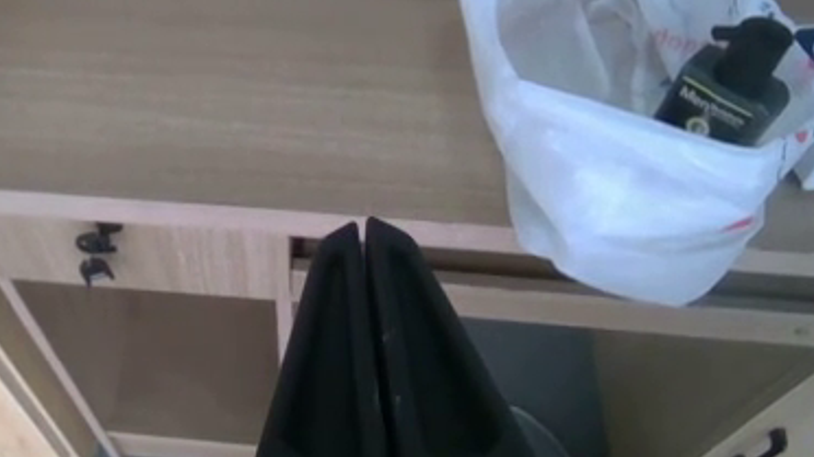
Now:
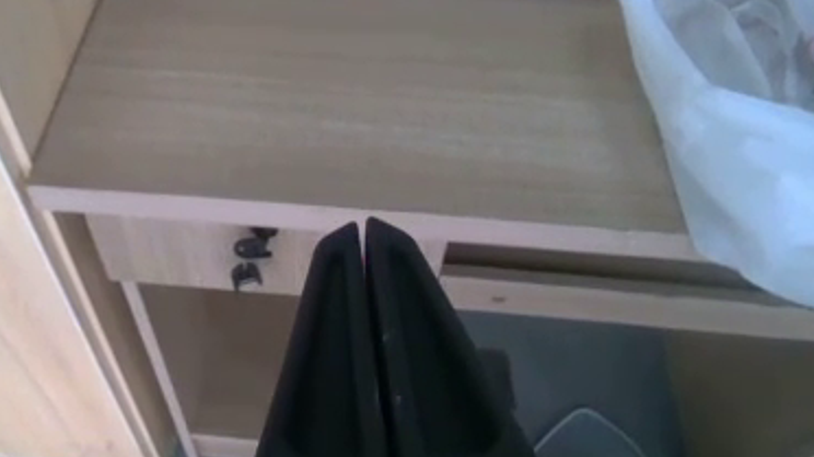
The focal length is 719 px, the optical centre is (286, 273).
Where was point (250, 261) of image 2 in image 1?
[95, 256]
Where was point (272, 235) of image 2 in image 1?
[116, 230]
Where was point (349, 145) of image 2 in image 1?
[186, 140]
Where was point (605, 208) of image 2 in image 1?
[432, 201]
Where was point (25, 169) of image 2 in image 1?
out of view
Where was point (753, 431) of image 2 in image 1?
[662, 427]
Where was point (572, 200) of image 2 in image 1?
[401, 193]
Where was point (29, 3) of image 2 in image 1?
out of view
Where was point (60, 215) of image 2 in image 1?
out of view
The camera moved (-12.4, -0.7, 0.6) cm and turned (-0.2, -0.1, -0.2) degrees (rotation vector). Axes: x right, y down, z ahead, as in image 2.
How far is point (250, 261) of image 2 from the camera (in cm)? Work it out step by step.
Same point in image 1: (95, 256)
Lens distortion: small
Without the rotation = (95, 256) rotated by (0.2, 0.1, 0.2) degrees = (96, 253)
Disparity in x = 96 - 250 = -154 px
Pixels from centre = 96 - 286 = -190 px
Depth = (focal length · move right - pixels from centre · move ahead) / disparity = (719 · (-12.4) - (-190) · 0.6) / (-154) = (-8915.6 - (-114)) / (-154) = -8801.6 / (-154) = 57.2 cm
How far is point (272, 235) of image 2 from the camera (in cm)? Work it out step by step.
Same point in image 1: (116, 230)
Lens distortion: small
Without the rotation = (116, 230) rotated by (0.2, 0.1, 0.2) degrees = (117, 227)
Disparity in x = 117 - 272 = -155 px
Pixels from centre = 117 - 286 = -169 px
Depth = (focal length · move right - pixels from centre · move ahead) / disparity = (719 · (-12.4) - (-169) · 0.6) / (-155) = (-8915.6 - (-101.4)) / (-155) = -8814.2 / (-155) = 56.9 cm
